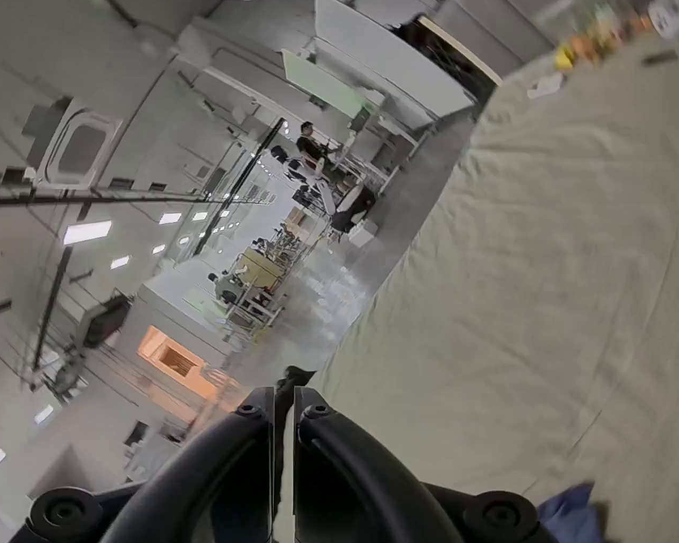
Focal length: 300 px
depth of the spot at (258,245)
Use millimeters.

7038 millimeters

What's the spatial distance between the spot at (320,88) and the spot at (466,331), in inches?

170.1 inches

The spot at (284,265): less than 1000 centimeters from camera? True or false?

true

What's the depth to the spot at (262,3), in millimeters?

4918 millimeters

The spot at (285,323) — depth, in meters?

4.600 meters

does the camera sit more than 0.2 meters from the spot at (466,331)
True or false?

true

